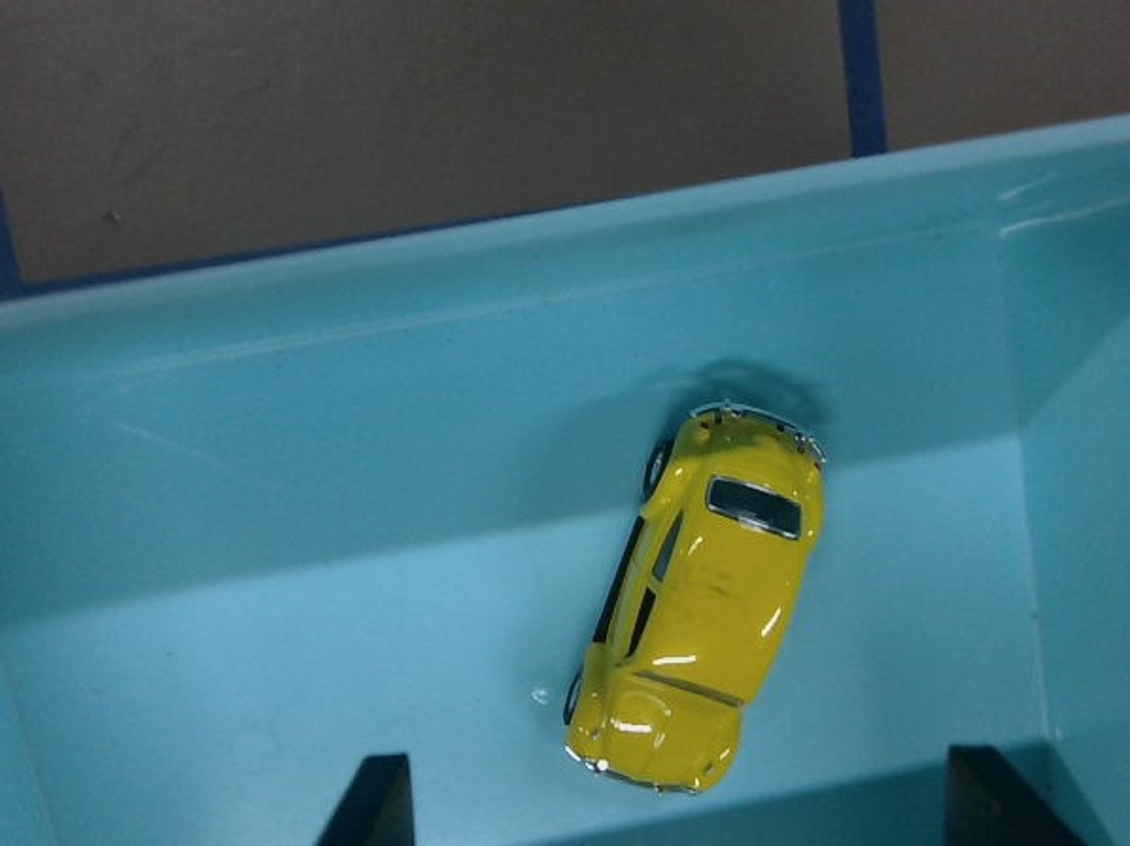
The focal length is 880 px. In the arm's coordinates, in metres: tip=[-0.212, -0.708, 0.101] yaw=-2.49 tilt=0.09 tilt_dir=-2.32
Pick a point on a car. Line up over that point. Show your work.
Car: pixel (703, 593)
Going straight down, the gripper lands at: (635, 665)
Gap right in the picture ≈ 0.017 m
Gap up in the picture ≈ 0.019 m
Picture right, in the arm's axes = (cos(yaw), sin(yaw)) = (cos(-2.49), sin(-2.49)) = (-0.795, -0.606)
Picture up, in the arm's axes = (-sin(yaw), cos(yaw)) = (0.606, -0.795)
Move = gap right * picture right + gap up * picture up = 0.017 * (-0.795, -0.606) + 0.019 * (0.606, -0.795) = (-0.002, -0.025) m
Target = tip + move = (-0.212, -0.708) + (-0.002, -0.025) = (-0.214, -0.733) m
Length of the move = sqrt((-0.002)^2 + (-0.025)^2) = 0.025 m
Lined up to begin with (within 0.02 m)? 0.025 >= 0.02, so no
